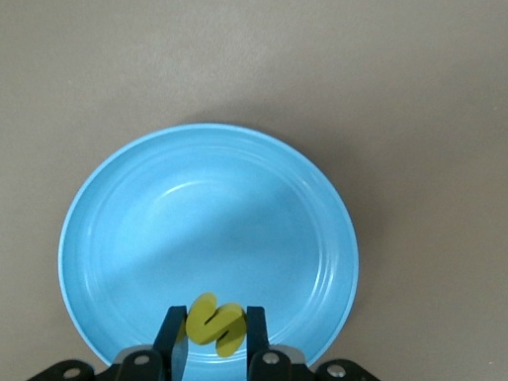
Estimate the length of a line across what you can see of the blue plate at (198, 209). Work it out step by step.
Actual size ≈ 19.0 cm
Edges: (60, 243), (356, 243)
Size in the image = 356 - 60 = 296 px
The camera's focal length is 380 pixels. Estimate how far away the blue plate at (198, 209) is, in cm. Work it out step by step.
Depth = focal length * actual size / size in the image = 380 * 19.0 / 296 = 24.4 cm
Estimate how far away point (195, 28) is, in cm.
24.1
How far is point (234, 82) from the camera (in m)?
0.25
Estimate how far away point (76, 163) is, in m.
0.26
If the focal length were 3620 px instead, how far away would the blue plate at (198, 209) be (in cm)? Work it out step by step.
Depth = focal length * actual size / size in the image = 3620 * 19.0 / 296 = 232.4 cm
